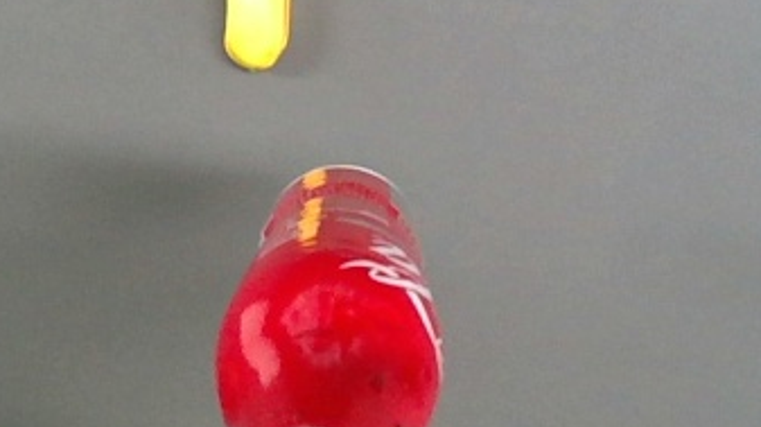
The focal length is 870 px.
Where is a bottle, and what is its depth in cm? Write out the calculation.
Location: (328, 360)
Opposite edges: (224, 414), (429, 416)
Size in pixels = √((429 − 224)² + (416 − 414)²) = 205 px
Actual size ≈ 3.9 cm
Distance = focal length × actual size ÷ size in pixels = 870 × 3.9 ÷ 205 = 16.6 cm
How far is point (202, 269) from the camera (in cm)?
63.2
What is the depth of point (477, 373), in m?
0.653
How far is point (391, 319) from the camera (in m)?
0.171
